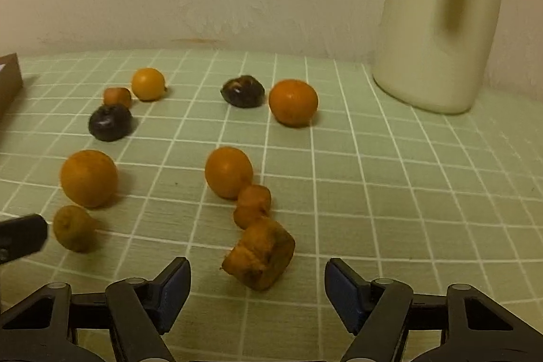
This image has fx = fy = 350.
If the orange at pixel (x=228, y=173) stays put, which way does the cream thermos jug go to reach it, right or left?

Left.

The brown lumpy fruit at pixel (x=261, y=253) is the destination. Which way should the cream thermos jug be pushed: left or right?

Left.

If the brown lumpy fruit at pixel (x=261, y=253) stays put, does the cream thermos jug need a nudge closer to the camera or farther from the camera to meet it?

Closer.

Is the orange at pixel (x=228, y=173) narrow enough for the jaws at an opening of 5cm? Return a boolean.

True

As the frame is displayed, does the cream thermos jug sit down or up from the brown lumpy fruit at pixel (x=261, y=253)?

Up.

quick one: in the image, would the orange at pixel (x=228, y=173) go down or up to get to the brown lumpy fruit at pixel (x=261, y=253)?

Down.

